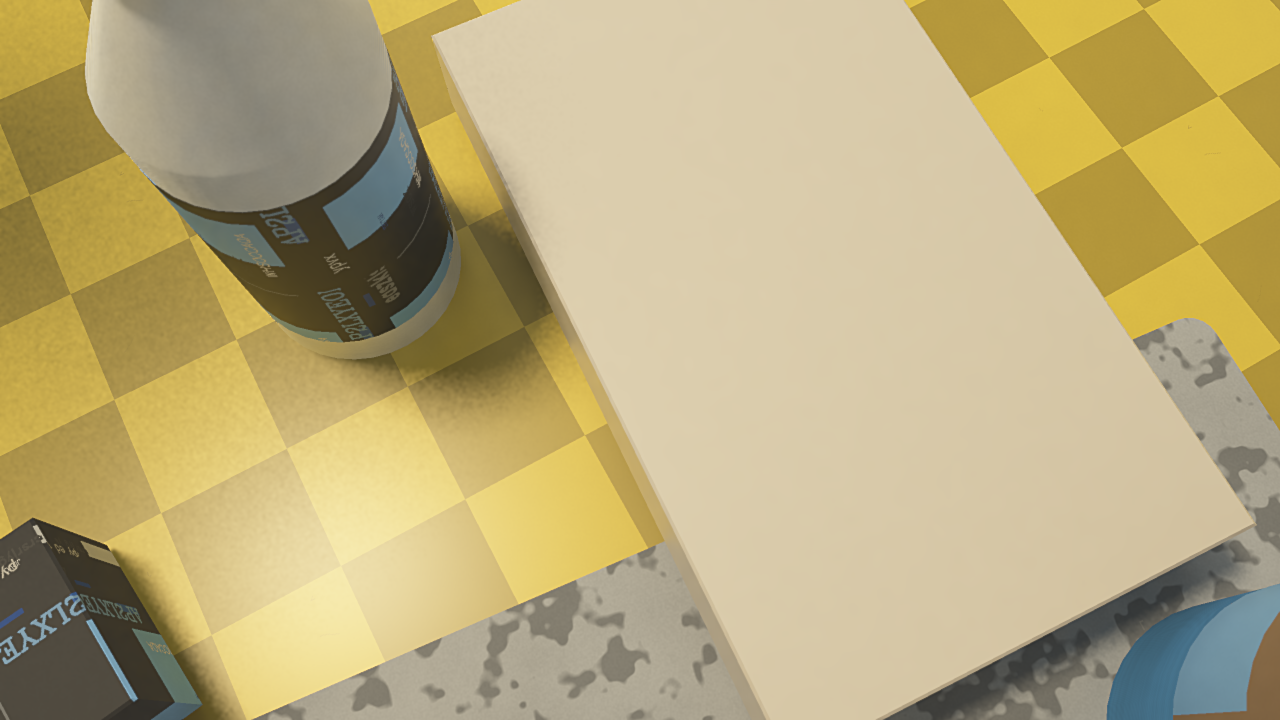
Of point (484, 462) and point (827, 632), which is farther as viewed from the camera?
point (484, 462)

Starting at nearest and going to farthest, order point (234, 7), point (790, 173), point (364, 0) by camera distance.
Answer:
point (234, 7) → point (364, 0) → point (790, 173)

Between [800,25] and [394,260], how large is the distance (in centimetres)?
13.8

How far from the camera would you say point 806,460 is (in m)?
0.28

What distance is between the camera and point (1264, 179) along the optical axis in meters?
0.35

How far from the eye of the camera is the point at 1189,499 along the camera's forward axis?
276 millimetres

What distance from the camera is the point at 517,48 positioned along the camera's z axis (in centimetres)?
32.2

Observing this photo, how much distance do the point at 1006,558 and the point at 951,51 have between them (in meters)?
0.18

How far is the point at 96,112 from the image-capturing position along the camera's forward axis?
0.755 ft

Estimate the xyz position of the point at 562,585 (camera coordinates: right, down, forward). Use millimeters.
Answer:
(-22, 63, 308)

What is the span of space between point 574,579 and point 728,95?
14.5cm

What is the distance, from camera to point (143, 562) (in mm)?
313

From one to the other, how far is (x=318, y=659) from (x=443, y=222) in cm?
12.7

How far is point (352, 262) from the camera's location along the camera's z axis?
27.6cm

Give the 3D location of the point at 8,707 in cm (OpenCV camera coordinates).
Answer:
(-14.9, 8.2, 25.8)

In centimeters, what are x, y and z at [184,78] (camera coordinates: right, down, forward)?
(-8.8, -5.4, 21.1)

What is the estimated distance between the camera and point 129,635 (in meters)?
0.28

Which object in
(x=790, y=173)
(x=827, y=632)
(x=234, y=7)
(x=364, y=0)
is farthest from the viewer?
(x=790, y=173)

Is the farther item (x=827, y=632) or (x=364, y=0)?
(x=827, y=632)

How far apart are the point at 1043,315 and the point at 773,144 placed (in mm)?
87

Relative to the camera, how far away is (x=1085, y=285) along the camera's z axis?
0.29 m

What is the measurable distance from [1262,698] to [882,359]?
11.5 cm
